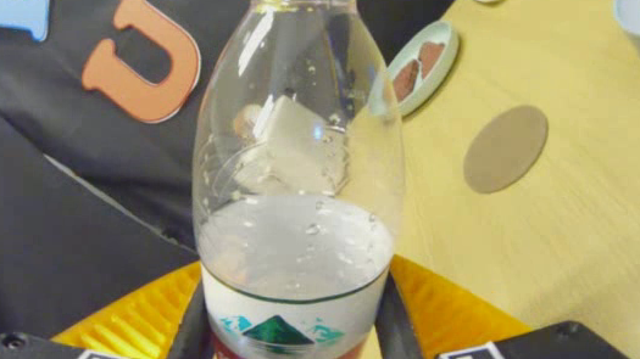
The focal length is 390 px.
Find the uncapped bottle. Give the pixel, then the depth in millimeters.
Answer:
(298, 174), 93 millimeters

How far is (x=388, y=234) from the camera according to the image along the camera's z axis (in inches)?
4.24

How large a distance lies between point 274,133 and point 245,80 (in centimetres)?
1.6

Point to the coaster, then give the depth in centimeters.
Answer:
(505, 147), 35.5 centimeters

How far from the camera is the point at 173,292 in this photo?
119mm

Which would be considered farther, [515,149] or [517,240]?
[515,149]

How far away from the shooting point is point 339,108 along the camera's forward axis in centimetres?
9.2

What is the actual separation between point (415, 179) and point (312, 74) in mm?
414

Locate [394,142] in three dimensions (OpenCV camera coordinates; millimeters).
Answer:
(20, -11, 103)

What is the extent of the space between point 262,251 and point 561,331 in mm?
86

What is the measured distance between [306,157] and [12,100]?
1174 millimetres

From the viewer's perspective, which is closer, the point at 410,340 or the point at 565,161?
the point at 410,340

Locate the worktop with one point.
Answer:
[629,223]

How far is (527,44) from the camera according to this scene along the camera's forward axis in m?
0.406

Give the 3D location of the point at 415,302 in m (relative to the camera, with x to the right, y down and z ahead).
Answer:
(0.030, 0.046, 0.116)

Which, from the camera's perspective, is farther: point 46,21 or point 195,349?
point 46,21

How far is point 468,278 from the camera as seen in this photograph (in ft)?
0.965

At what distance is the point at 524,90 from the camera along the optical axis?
1.221ft

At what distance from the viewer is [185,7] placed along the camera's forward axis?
30.42 inches

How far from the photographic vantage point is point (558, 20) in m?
0.361
